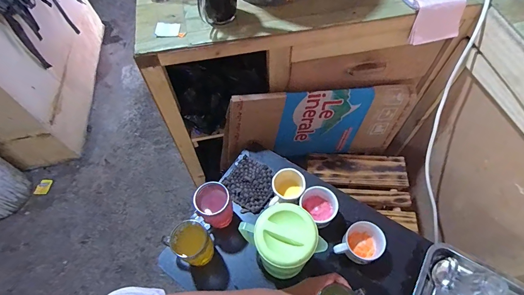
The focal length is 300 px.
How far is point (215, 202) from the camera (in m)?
0.657
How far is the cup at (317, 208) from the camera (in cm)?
71.4
